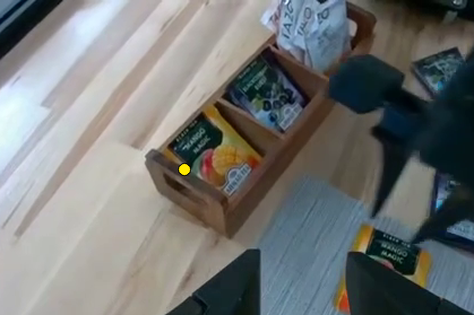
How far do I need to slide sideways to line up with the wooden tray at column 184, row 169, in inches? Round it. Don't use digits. Left by three inches.
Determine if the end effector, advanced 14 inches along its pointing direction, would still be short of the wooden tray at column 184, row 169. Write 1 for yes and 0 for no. 0
